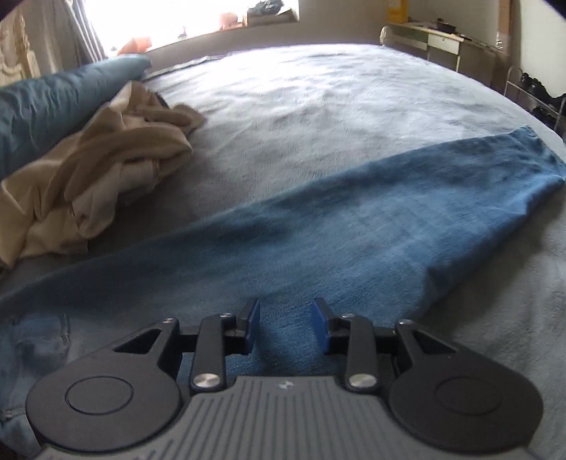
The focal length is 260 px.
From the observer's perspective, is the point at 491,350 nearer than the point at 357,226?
Yes

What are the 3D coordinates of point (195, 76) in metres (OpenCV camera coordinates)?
(-0.292, -0.556, 0.726)

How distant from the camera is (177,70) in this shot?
90.3cm

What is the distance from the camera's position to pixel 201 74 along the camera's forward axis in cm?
74.6

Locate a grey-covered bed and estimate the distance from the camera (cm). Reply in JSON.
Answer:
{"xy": [318, 106], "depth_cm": 41.4}

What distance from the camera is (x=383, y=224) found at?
0.21 metres

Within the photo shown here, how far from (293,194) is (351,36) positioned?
2.05 m

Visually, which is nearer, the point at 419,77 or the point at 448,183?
the point at 448,183

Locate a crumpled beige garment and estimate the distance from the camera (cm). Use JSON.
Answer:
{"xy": [106, 159], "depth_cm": 22.0}

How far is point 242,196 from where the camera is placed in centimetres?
27.1

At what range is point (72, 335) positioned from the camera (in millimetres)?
173

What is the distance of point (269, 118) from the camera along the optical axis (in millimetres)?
395

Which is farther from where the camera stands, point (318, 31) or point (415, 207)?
point (318, 31)

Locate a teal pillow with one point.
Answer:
[45, 103]

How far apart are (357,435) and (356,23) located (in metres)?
2.28

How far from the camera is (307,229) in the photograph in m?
0.22

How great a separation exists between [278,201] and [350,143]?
15.6 cm

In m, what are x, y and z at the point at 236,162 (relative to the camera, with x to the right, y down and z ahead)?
(-0.058, -0.102, 0.318)

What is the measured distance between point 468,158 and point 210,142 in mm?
366

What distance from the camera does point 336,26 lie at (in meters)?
1.47
